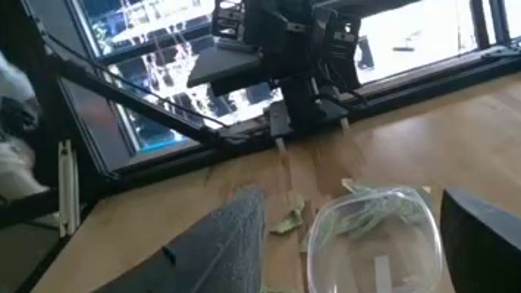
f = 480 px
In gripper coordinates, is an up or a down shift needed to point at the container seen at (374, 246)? Down.
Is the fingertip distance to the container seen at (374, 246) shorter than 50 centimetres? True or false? True.
